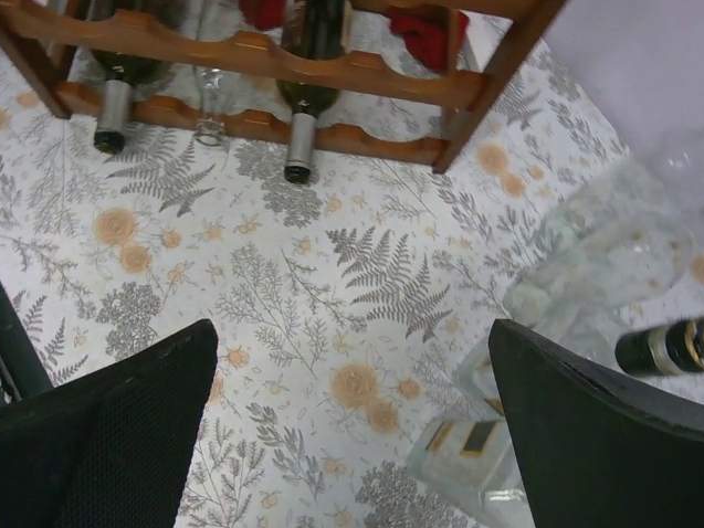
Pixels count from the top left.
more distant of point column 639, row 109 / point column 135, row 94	point column 639, row 109
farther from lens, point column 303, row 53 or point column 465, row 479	point column 303, row 53
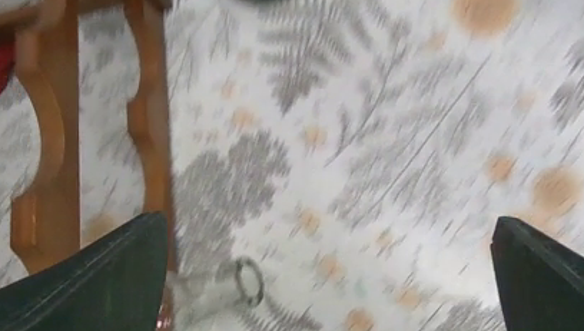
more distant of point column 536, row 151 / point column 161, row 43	point column 161, row 43
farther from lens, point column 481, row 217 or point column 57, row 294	point column 481, row 217
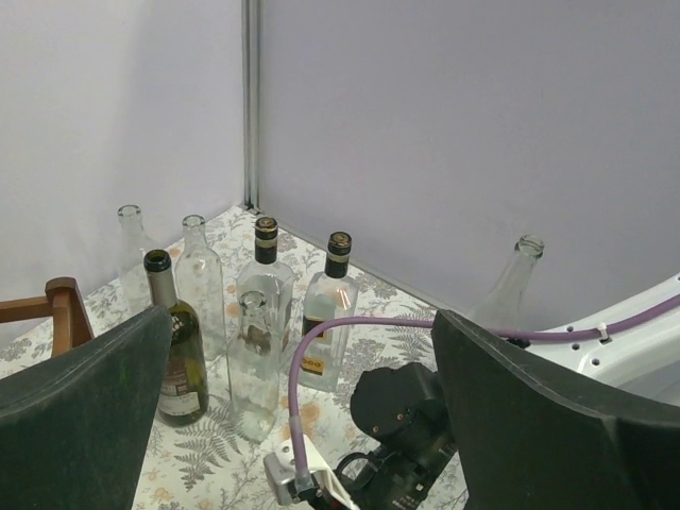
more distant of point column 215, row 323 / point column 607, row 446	point column 215, row 323
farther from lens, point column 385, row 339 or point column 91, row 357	point column 385, row 339
